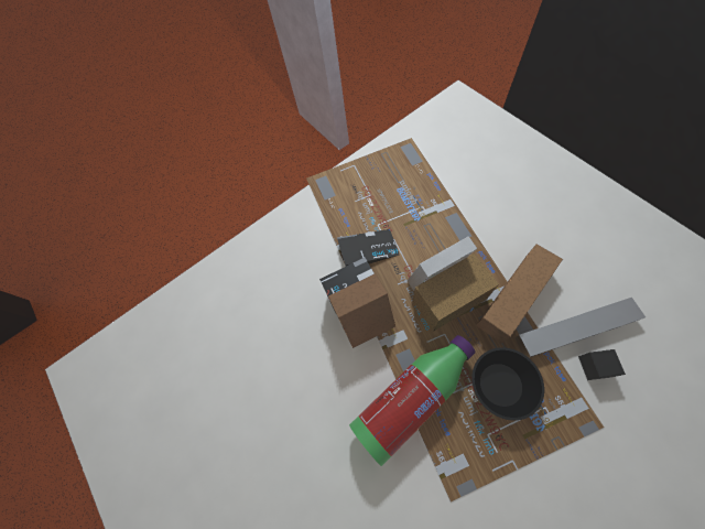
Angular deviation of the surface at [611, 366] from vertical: 90 deg
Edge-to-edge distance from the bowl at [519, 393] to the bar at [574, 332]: 1.5 cm
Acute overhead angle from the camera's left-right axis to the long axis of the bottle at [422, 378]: 41 deg
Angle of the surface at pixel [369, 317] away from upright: 19 deg
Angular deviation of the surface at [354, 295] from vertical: 71 deg
